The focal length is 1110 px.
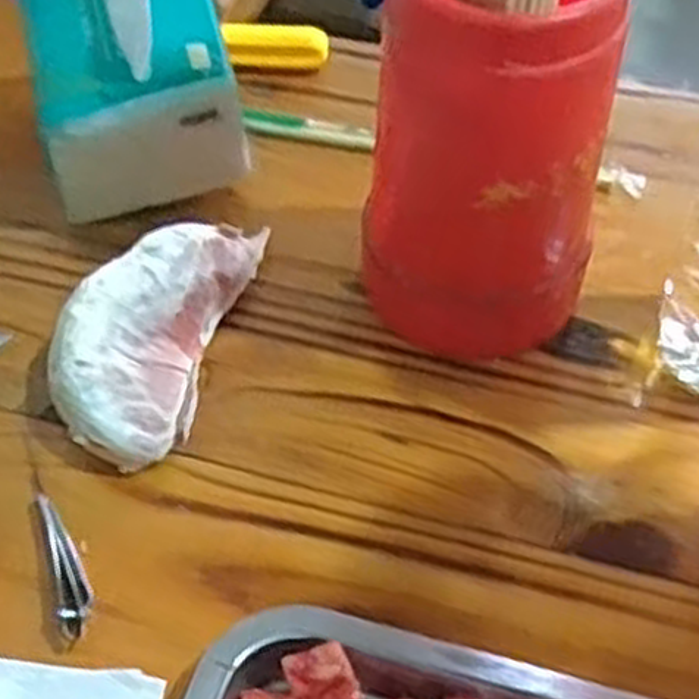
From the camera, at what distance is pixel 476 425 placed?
46.0cm

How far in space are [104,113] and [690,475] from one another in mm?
289

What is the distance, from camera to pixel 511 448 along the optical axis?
45.1 cm

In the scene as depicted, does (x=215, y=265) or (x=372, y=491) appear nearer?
(x=372, y=491)

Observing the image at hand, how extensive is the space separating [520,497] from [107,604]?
0.163m

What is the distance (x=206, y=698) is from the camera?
0.354 m

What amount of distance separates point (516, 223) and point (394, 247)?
5.0cm

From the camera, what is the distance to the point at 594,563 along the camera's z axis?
1.371ft

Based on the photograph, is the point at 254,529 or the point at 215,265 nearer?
the point at 254,529

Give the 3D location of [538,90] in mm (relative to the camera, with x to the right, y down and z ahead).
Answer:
(63, -87, 399)

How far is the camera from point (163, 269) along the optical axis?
1.549 ft

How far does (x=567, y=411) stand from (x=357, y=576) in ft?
0.371

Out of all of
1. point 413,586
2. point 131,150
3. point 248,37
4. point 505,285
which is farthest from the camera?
point 248,37

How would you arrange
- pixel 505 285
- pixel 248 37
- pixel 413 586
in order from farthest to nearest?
pixel 248 37 → pixel 505 285 → pixel 413 586

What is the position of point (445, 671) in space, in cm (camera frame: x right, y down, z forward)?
(3.3, 10.8, 36.8)

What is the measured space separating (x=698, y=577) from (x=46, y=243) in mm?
326

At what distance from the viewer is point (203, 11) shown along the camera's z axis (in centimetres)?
52.0

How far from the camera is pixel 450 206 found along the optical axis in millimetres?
438

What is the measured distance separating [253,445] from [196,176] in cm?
14.6

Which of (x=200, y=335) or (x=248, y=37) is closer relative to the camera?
(x=200, y=335)

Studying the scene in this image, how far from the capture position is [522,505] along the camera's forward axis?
43.2 cm

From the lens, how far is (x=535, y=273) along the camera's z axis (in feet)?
1.514

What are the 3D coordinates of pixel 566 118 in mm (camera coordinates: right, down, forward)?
(74, -79, 407)
